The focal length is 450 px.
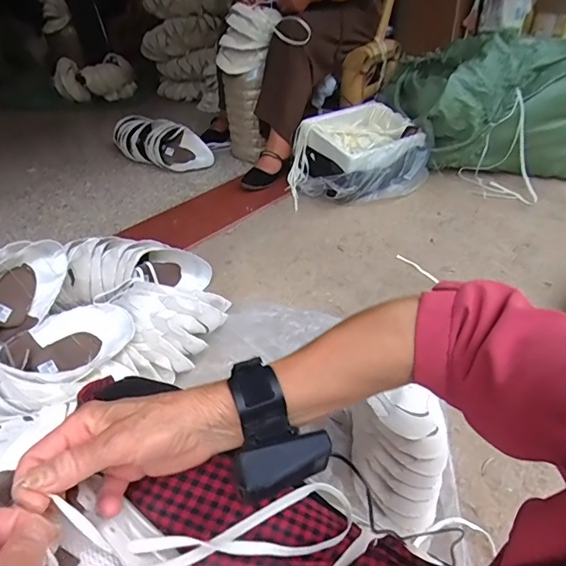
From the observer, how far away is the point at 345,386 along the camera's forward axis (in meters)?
0.342

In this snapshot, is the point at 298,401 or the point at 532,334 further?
the point at 298,401

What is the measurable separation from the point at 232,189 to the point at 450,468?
0.961 metres

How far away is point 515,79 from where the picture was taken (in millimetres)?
1339

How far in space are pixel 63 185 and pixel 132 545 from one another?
55.75 inches

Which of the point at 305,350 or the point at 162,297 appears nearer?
the point at 305,350

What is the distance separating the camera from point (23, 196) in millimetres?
1443

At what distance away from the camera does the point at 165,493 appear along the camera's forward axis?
370mm

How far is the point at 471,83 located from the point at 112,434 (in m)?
1.414

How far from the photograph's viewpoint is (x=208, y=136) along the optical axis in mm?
1741

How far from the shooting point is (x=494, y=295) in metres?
0.341

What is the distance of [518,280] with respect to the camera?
4.082ft

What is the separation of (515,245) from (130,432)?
1.301 meters

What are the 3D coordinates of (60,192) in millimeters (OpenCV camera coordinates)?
(-713, -291, 1457)

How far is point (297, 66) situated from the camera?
133.6cm

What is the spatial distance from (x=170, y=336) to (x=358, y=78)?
3.757 ft

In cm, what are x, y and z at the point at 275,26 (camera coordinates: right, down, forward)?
(-2.2, -74.1, 131.4)

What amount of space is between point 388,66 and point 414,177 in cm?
47.4

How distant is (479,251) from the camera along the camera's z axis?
1.288m

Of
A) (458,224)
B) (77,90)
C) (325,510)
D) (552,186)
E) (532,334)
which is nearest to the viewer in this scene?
(532,334)

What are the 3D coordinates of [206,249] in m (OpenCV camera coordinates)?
(-0.202, -0.088, 1.197)

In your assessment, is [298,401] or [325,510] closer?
[298,401]

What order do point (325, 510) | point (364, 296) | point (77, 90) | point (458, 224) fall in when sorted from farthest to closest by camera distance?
point (77, 90)
point (458, 224)
point (364, 296)
point (325, 510)
